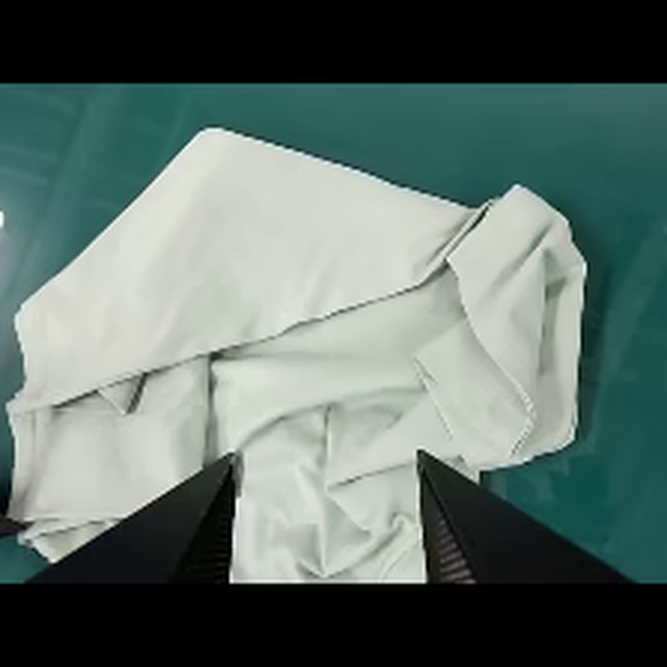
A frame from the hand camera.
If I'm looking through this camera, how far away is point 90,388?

~0.499 meters

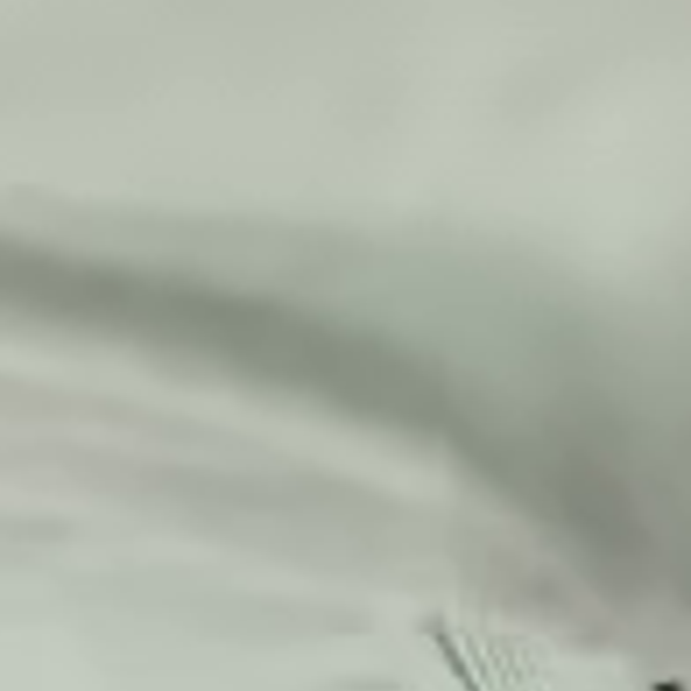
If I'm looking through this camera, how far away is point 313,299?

~0.186 meters

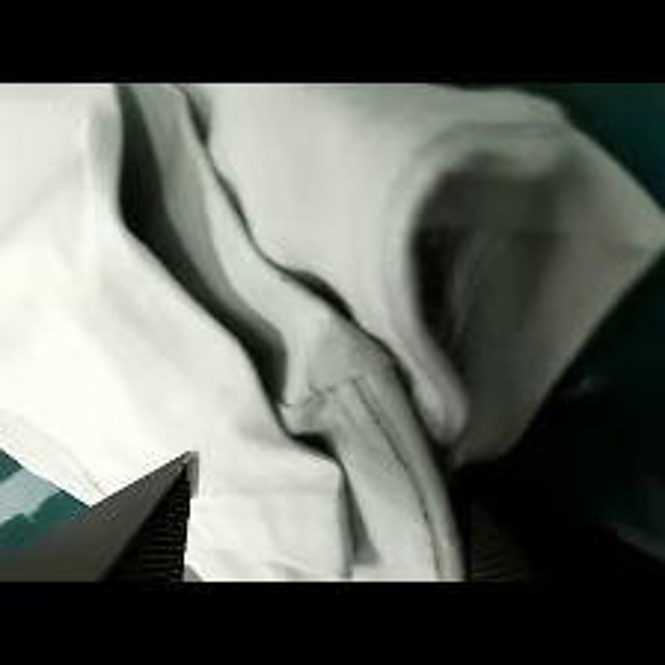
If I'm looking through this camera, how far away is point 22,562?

~0.107 meters

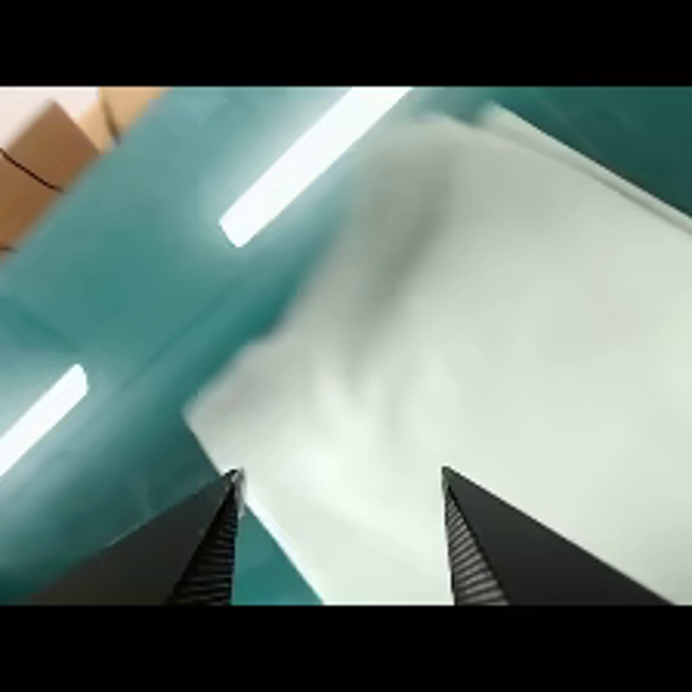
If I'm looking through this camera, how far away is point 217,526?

~0.142 meters

